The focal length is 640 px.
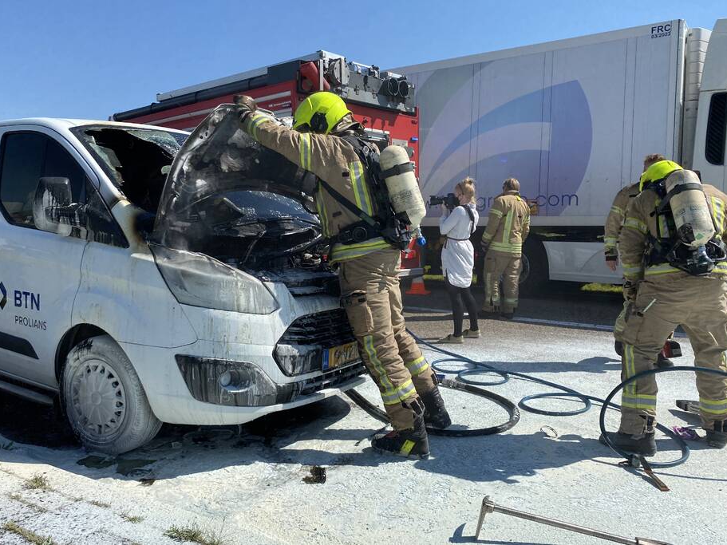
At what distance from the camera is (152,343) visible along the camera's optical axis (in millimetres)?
3289

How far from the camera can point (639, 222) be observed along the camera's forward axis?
3858 millimetres

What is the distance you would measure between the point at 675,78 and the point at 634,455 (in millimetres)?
6626

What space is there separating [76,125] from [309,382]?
220 cm

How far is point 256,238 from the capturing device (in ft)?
12.7

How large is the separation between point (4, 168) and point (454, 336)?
4364 mm

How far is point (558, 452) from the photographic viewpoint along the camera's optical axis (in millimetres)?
3732

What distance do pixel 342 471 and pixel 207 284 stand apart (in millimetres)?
1220

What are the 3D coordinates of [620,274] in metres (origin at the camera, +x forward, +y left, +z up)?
(9.14, -3.64, -0.02)

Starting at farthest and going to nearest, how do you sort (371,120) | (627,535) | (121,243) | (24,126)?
(371,120) → (24,126) → (121,243) → (627,535)

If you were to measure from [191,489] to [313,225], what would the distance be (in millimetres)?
1841

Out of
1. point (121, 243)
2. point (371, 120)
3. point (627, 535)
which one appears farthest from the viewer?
point (371, 120)

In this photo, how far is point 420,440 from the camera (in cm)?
359

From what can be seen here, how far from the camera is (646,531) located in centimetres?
280

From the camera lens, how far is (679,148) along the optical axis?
28.4 feet

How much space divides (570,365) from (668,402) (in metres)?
1.17

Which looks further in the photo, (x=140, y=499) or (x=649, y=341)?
(x=649, y=341)

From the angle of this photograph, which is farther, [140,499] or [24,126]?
[24,126]

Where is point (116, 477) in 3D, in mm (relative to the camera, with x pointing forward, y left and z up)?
(3293, 1273, -1058)

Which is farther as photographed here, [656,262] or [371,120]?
[371,120]

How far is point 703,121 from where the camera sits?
8330 millimetres

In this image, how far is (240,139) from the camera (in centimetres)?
377

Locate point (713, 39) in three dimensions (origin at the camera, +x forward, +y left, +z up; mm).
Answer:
(8300, -4484, 2991)
